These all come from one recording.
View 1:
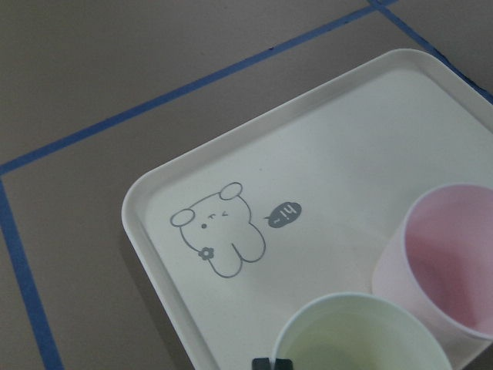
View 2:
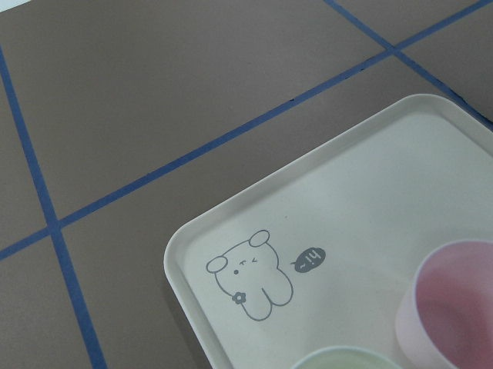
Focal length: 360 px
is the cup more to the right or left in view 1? Right
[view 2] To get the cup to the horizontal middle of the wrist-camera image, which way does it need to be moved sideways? Left
